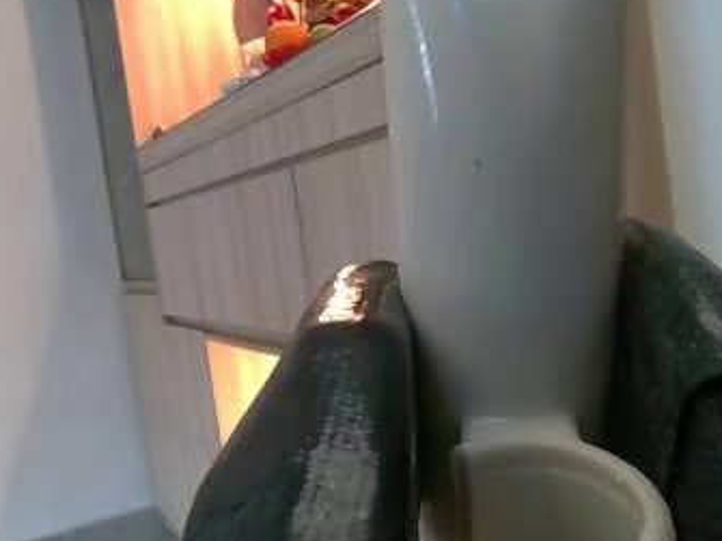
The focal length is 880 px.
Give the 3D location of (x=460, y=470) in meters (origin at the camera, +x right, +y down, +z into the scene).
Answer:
(0.009, 0.018, 0.077)

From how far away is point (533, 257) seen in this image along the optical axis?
74 mm

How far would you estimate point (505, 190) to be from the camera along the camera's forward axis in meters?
0.07

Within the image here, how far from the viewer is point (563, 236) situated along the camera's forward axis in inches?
2.92

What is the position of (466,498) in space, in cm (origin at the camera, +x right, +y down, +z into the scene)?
(0.9, 2.0, 7.8)

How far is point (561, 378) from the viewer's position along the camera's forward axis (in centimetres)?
7.4

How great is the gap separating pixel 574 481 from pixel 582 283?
16 mm

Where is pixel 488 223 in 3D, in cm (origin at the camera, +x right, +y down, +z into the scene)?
(1.1, -0.4, 7.5)

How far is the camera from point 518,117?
73 mm

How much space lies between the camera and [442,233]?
0.254ft

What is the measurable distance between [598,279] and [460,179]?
0.01 metres

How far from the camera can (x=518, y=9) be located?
0.234ft

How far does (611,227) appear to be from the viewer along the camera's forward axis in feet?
0.25

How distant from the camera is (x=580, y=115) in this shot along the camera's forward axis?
0.07 meters
